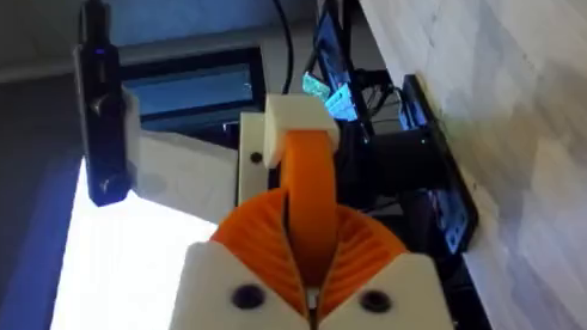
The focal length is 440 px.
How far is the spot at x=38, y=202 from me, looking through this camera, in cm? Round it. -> 374 cm
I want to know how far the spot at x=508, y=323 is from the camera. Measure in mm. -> 354 mm
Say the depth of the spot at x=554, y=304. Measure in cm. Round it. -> 28 cm
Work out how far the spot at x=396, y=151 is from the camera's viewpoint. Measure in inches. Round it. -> 17 in
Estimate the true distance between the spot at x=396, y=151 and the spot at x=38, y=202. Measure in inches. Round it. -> 158 in
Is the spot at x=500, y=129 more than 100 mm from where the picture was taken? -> Yes
